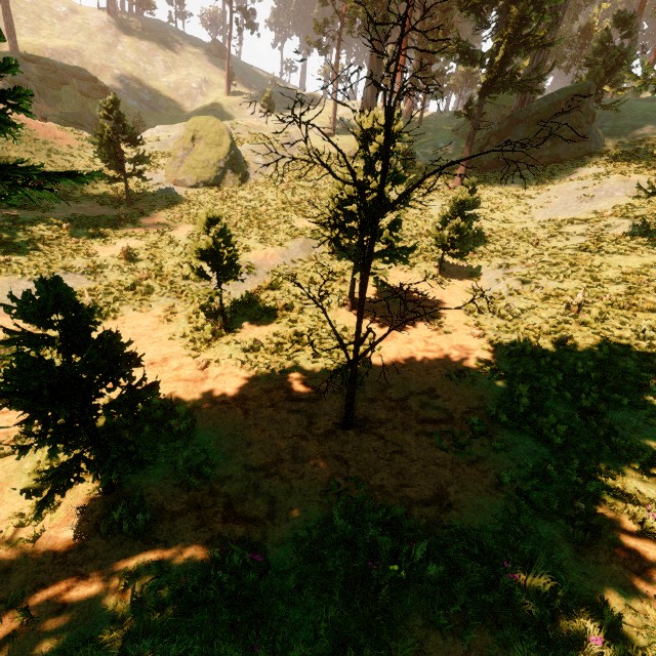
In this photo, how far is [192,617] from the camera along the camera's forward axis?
3.80 m

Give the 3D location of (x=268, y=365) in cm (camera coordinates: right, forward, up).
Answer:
(-161, 883, -101)

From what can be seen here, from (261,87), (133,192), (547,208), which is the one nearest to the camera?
(547,208)

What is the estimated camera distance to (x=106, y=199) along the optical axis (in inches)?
883

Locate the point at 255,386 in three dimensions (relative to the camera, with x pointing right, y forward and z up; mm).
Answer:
(-1788, 8117, -1459)

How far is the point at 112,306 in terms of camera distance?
37.3ft

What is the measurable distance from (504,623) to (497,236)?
62.8 ft

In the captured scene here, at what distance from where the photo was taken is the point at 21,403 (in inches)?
163

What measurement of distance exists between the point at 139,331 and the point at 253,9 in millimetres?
62428

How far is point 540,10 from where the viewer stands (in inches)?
822

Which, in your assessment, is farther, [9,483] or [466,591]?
[9,483]

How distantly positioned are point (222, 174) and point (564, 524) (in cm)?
2671

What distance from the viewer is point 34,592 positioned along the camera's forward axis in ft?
13.5

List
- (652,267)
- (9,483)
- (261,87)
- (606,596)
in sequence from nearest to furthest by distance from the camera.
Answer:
(606,596)
(9,483)
(652,267)
(261,87)

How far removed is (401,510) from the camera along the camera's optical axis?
519 centimetres

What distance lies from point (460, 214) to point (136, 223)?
1739 centimetres

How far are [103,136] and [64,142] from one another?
11216 millimetres

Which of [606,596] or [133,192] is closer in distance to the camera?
[606,596]

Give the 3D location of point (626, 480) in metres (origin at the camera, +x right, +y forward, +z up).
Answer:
(5.04, 5.53, -2.57)

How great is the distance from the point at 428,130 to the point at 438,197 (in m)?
23.5

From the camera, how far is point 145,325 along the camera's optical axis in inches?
429

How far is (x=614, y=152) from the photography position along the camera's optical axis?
25734 millimetres
